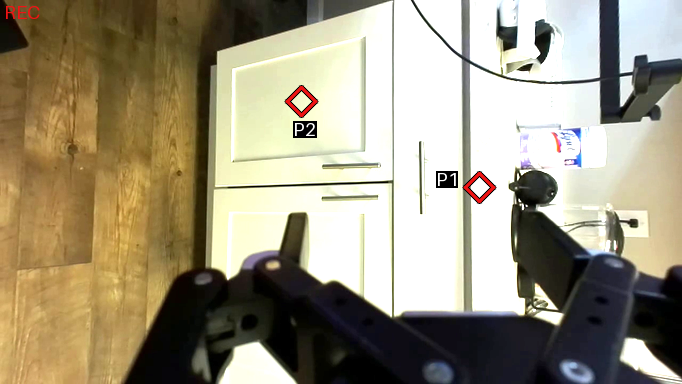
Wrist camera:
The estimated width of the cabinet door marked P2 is forty-one centimetres.
